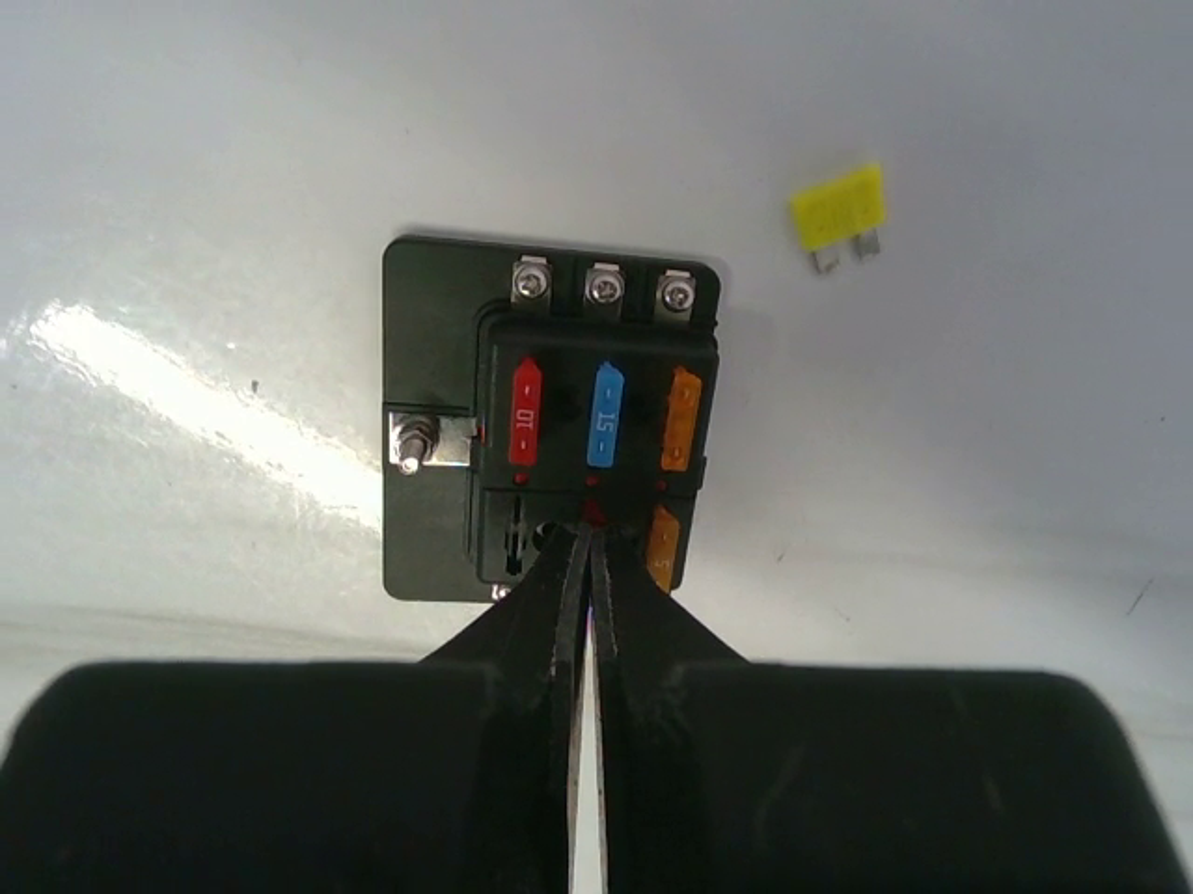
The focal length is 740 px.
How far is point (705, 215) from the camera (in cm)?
15.0
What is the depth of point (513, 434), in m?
0.144
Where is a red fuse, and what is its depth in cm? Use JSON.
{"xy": [528, 377], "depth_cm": 13.9}
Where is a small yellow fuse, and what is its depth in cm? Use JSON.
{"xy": [843, 209], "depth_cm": 15.2}
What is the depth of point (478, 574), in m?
0.159
